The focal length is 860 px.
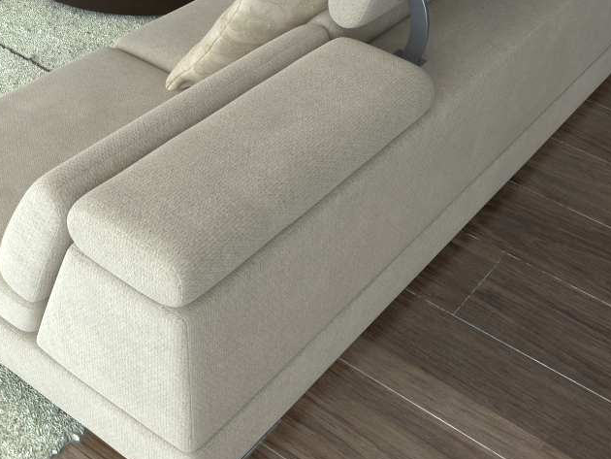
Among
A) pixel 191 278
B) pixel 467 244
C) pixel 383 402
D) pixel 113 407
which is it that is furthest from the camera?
pixel 467 244

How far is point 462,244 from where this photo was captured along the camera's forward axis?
237 cm

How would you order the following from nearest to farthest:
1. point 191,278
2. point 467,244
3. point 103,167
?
point 191,278 < point 103,167 < point 467,244

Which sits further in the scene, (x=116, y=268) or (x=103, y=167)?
(x=103, y=167)

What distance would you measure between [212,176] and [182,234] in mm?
144

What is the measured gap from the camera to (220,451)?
5.41ft

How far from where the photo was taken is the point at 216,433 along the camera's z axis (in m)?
1.62

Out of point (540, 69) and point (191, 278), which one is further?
point (540, 69)

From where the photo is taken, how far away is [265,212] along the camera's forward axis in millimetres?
1391

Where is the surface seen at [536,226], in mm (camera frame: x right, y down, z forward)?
(664, -8, 2451)

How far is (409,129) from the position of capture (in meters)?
1.75

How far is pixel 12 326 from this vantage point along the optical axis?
1.79 m

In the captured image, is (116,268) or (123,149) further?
(123,149)

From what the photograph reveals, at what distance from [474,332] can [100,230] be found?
1112 mm

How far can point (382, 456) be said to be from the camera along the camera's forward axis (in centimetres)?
185

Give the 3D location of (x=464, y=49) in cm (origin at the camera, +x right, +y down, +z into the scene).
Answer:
(37, -42, 200)

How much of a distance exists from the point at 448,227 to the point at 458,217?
53mm

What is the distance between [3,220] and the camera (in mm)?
1759

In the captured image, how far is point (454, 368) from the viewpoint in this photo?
6.70ft

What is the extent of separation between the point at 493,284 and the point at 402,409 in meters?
0.49

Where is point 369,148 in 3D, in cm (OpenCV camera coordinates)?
(12, -15, 159)

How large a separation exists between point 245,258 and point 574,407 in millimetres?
999

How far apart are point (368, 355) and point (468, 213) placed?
52 cm
